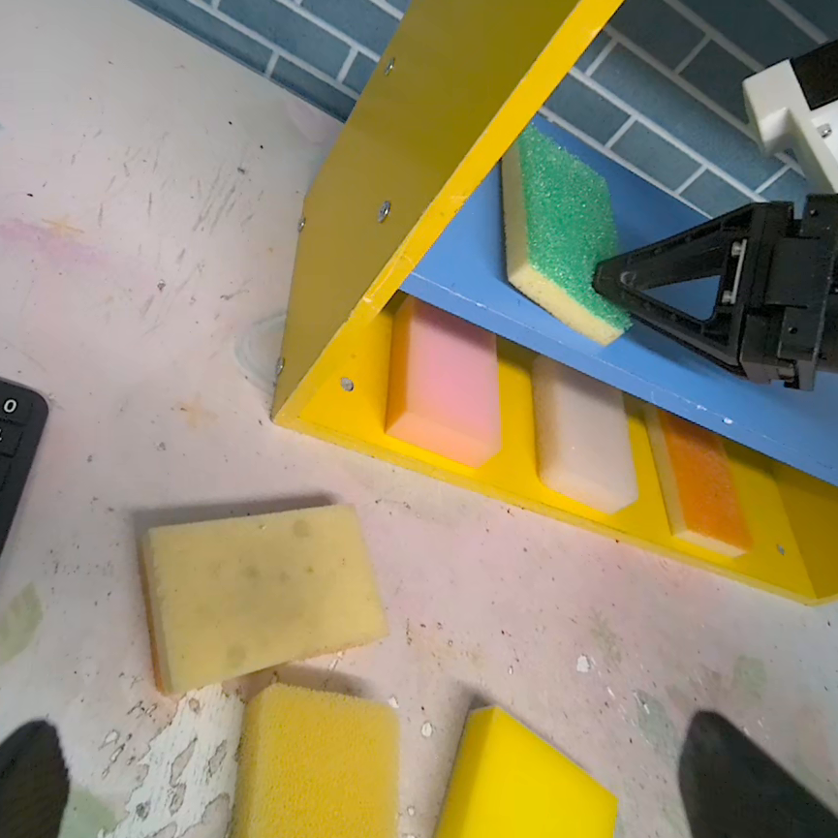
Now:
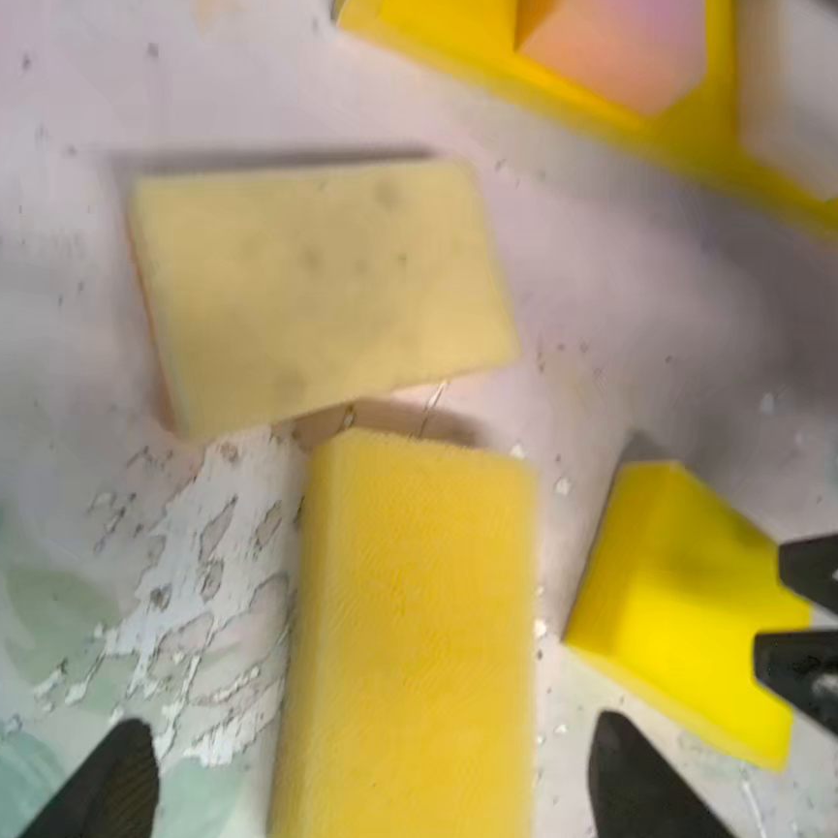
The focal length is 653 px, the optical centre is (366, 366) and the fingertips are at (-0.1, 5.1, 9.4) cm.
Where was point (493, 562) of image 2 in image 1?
[367, 779]
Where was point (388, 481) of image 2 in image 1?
[297, 720]
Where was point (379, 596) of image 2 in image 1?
[287, 803]
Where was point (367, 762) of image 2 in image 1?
out of view
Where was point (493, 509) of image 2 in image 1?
[369, 740]
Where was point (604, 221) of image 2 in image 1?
[451, 535]
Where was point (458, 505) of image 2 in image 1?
[344, 737]
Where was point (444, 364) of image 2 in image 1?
[336, 639]
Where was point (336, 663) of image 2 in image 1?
out of view
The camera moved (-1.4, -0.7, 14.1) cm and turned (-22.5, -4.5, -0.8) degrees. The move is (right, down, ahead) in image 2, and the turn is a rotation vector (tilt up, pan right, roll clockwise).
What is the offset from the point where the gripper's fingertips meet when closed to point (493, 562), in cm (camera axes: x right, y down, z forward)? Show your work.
Match in image 1: (367, 779)
Lens distortion: small, but non-square pixels can throw off triangulation
Estimated depth ≈ 19.5 cm
Right of the camera ≈ 3.8 cm
Down from the camera ≈ 5.4 cm
From the fingertips = (right, down, depth) − fingertips = (3.8, 5.4, 19.5) − (-0.1, 5.1, 9.4) = (3.9, 0.3, 10.1) cm
Between the fingers? no
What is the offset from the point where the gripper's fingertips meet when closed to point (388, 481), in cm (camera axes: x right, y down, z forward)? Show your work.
Match in image 1: (297, 720)
Lens distortion: small, but non-square pixels can throw off triangulation
Estimated depth ≈ 18.7 cm
Right of the camera ≈ 0.7 cm
Down from the camera ≈ 3.1 cm
From the fingertips = (right, down, depth) − fingertips = (0.7, 3.1, 18.7) − (-0.1, 5.1, 9.4) = (0.8, -2.0, 9.3) cm
Between the fingers? no
